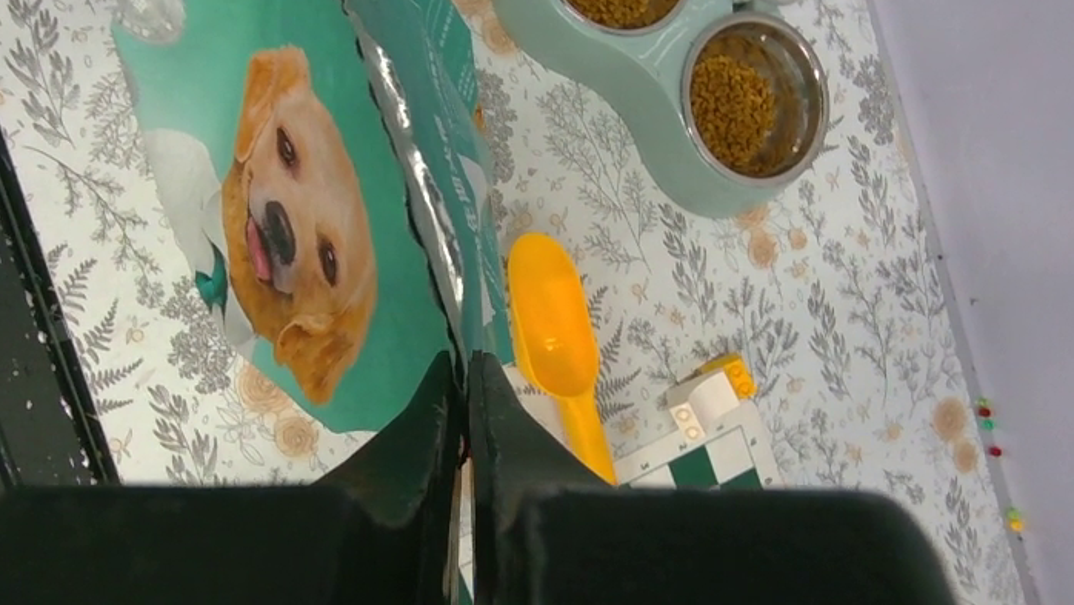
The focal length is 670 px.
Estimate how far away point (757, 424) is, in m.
0.561
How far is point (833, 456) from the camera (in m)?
0.581
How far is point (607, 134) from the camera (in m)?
0.531
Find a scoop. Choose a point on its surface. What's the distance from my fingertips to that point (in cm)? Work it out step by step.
Where the fingertips would meet: pixel (467, 365), depth ≈ 14.9 cm
Scoop: pixel (557, 353), depth ≈ 47.3 cm
Ahead = object depth − fingertip depth = 47.3 − 14.9 = 32.4 cm
Right of the fingertips ≈ 6.2 cm
Down from the fingertips ≈ 3.1 cm
Straight-line distance = √(ahead² + right² + down²) = √(32.4² + 6.2² + 3.1²) = 33.1 cm
